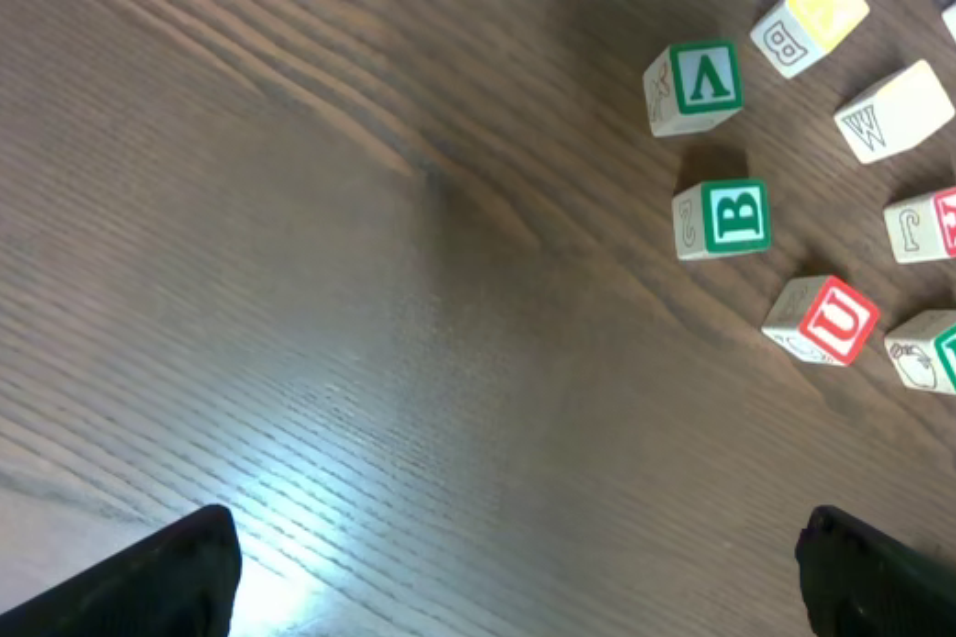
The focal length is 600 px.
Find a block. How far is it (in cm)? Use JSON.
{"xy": [822, 320], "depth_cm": 25.8}
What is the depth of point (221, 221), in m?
0.25
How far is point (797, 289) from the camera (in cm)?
27.6
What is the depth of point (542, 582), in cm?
27.4
